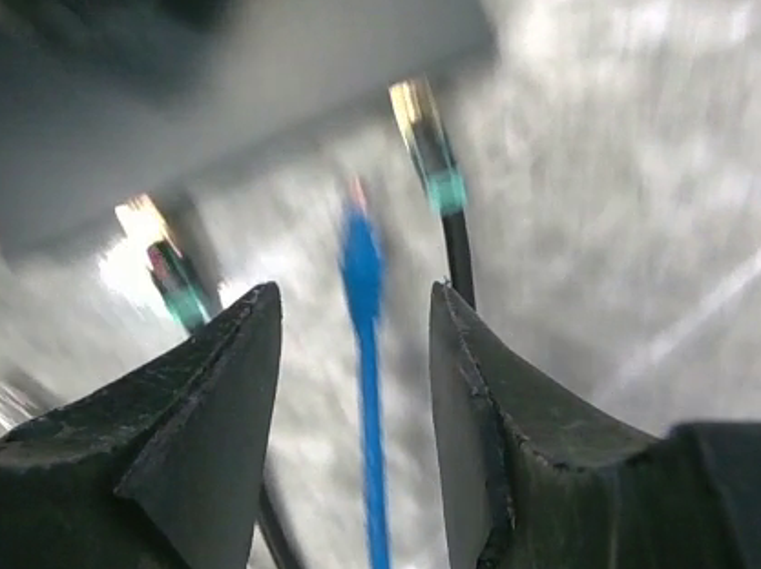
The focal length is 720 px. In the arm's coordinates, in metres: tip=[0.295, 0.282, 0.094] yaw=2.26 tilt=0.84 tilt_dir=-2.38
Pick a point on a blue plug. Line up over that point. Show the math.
Blue plug: at (360, 259)
Going straight down, the gripper lands at: (383, 263)
Offset right in the picture ≈ -0.008 m
Offset up in the picture ≈ 0.001 m
Picture right, in the arm's axes = (cos(yaw), sin(yaw)) = (cos(2.26), sin(2.26)) = (-0.636, 0.772)
Picture up, in the arm's axes = (-sin(yaw), cos(yaw)) = (-0.772, -0.636)
Move = offset right × picture right + offset up × picture up = -0.008 × (-0.636, 0.772) + 0.001 × (-0.772, -0.636) = (0.004, -0.007) m
Target = tip + move = (0.295, 0.282) + (0.004, -0.007) = (0.299, 0.275) m
Distance to move = √(0.004² + (-0.007)²) = 0.008 m
Lined up to begin with (within 0.02 m)? 0.008 < 0.02, so yes
